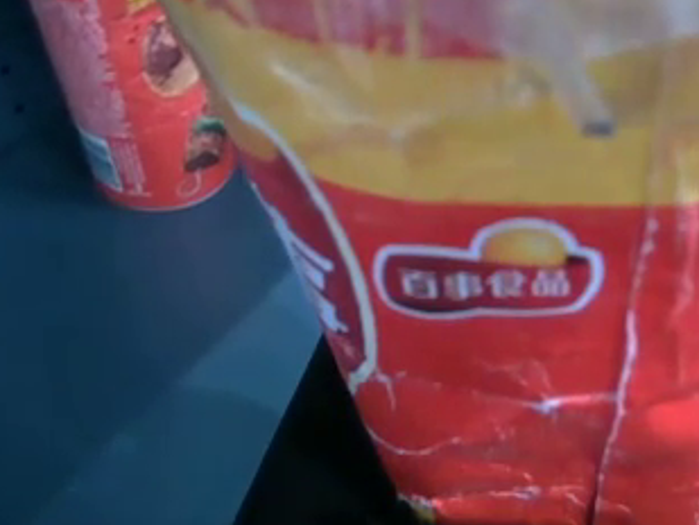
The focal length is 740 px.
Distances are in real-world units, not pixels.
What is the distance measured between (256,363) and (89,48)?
133 millimetres

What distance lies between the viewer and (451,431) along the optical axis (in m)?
0.06

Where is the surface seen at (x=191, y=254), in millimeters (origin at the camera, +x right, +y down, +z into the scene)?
(-66, -4, 336)

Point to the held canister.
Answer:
(544, 256)

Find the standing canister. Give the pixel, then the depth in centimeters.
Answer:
[116,30], 28.0 centimeters

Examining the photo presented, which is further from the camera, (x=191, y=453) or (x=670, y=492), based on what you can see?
(x=191, y=453)

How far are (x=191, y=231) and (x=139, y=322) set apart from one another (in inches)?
2.01

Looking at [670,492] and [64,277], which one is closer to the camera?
[670,492]

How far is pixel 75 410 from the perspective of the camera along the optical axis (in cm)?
28.6

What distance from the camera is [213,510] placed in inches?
10.55

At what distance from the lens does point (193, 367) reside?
0.989 feet

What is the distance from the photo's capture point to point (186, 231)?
0.34 metres

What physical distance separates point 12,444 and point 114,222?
0.337 feet

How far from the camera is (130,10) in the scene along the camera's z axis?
27.6 cm

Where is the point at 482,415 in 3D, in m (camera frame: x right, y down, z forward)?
(0.011, 0.012, 0.060)

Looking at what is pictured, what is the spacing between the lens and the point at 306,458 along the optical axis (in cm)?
7.8

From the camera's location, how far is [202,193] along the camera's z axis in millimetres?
355

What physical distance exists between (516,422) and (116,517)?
0.23 m

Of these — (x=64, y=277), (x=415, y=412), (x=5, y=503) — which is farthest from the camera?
(x=64, y=277)
